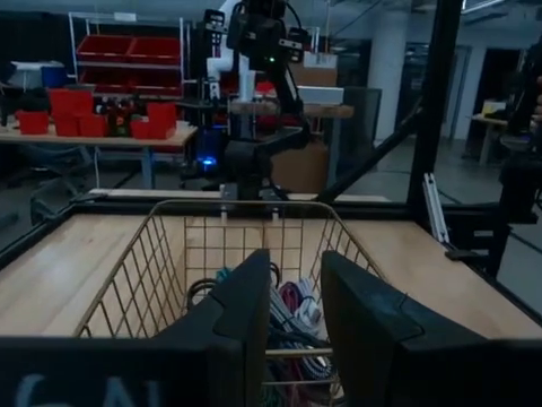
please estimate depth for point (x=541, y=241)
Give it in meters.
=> about 3.164 m
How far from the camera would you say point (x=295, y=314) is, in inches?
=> about 16.3 in
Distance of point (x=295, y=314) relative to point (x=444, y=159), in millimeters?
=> about 5759 mm
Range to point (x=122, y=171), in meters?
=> about 4.116 m
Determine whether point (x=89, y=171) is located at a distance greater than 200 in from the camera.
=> nope
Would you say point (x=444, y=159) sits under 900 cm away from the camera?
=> yep
